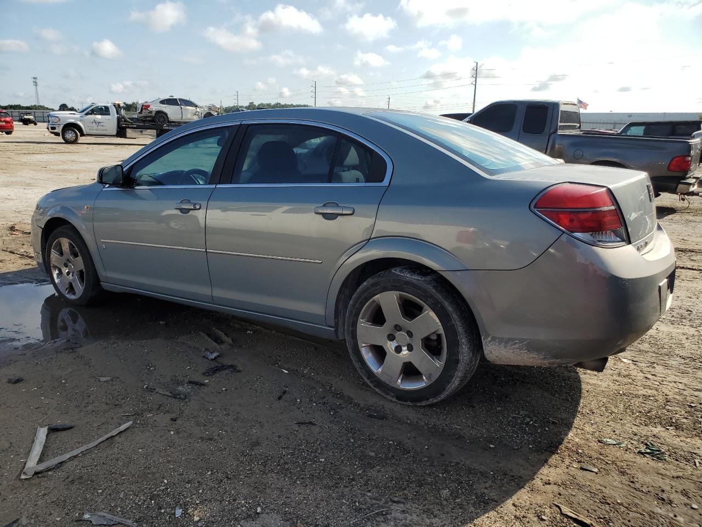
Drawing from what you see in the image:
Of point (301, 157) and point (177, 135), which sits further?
point (177, 135)

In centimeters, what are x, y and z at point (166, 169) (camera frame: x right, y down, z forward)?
(-146, -75, 429)

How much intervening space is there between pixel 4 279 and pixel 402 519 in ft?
17.9

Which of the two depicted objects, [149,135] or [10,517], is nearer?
[10,517]

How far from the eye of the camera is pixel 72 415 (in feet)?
10.1

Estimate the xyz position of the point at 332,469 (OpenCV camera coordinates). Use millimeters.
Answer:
(-90, 983, 2584)

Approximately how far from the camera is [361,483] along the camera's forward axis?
247cm

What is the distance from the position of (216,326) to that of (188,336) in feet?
0.88

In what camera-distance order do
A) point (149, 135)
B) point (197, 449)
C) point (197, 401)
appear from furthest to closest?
point (149, 135), point (197, 401), point (197, 449)

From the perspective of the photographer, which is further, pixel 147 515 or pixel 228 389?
pixel 228 389

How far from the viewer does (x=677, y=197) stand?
13008 mm

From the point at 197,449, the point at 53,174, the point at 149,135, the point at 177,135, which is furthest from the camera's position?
the point at 149,135

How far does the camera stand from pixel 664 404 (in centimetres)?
315

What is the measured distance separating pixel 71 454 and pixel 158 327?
6.14ft

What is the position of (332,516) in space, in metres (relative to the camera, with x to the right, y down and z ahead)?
(-0.08, 1.05, 2.26)

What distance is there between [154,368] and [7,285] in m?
3.04

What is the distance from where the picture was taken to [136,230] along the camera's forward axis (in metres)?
4.26

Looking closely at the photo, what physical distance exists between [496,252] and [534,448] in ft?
3.35

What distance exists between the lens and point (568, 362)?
2.77 meters

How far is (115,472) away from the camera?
255 centimetres

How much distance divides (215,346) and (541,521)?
2.64 m

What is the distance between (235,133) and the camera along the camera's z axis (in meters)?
3.91

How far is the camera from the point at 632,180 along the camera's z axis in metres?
2.99
